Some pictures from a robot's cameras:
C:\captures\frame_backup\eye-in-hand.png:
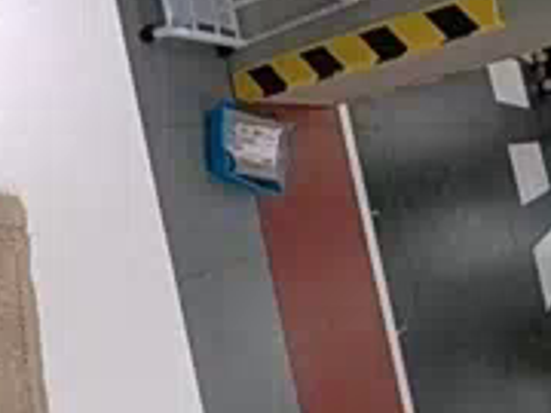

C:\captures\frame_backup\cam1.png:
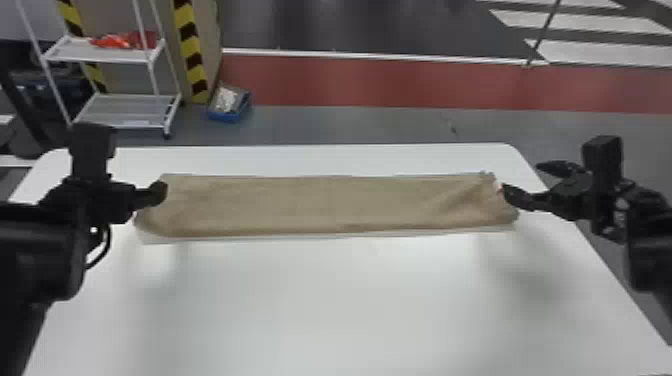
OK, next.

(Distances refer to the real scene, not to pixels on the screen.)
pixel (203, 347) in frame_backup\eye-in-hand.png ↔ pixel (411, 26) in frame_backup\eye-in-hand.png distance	1.0 m
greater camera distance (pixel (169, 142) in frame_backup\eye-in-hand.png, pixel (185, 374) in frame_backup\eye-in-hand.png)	pixel (169, 142) in frame_backup\eye-in-hand.png
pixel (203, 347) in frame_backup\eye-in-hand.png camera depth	1.7 m
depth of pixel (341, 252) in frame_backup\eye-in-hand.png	2.6 m
